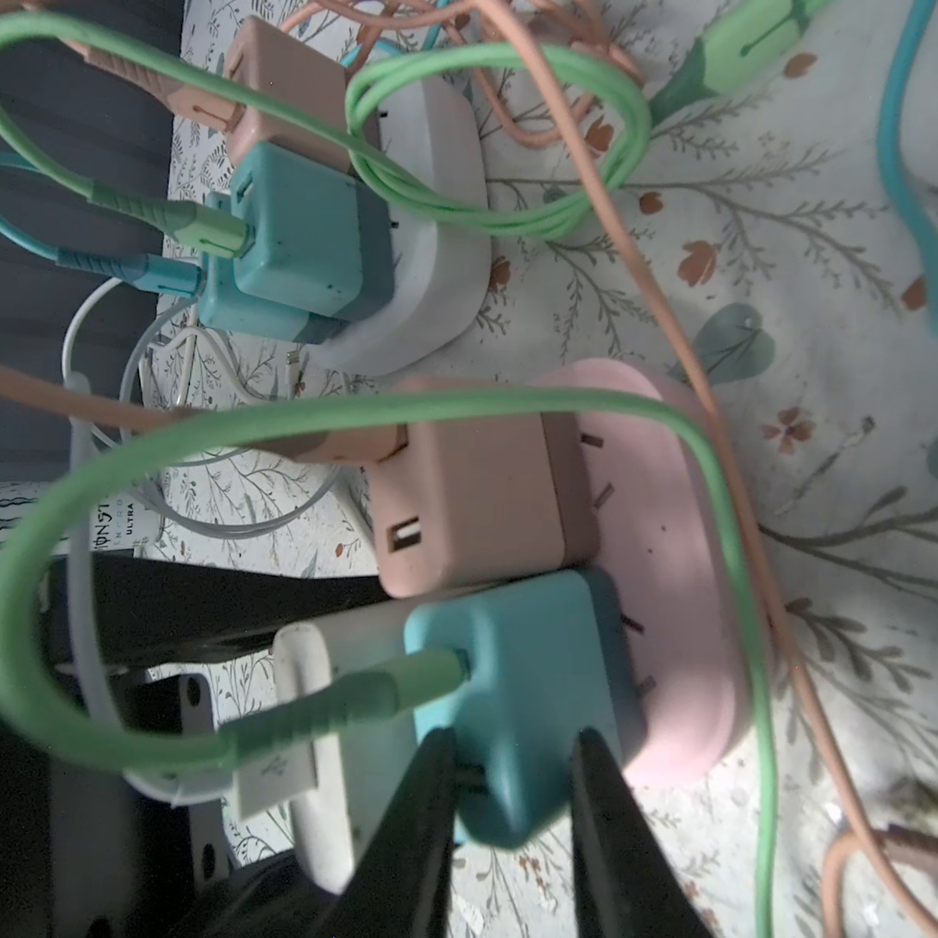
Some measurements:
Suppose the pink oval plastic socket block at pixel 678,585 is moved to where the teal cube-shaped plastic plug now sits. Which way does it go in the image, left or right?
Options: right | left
left
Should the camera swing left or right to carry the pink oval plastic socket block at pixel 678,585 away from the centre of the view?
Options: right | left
left
